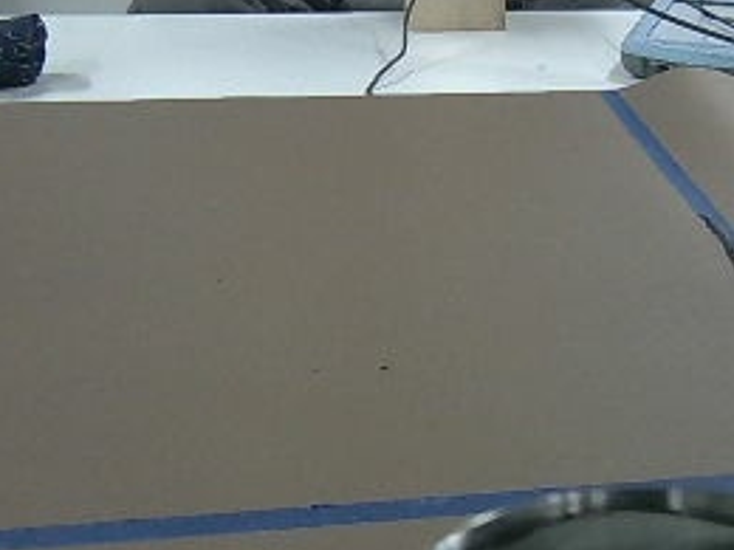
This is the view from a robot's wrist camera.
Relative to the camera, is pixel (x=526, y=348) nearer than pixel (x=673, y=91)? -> yes
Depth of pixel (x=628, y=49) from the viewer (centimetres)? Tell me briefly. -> The depth is 113.6 cm.
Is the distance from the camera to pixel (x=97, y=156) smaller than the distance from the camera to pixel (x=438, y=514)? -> no
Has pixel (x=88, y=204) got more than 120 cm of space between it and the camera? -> no
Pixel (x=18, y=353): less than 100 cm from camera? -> yes
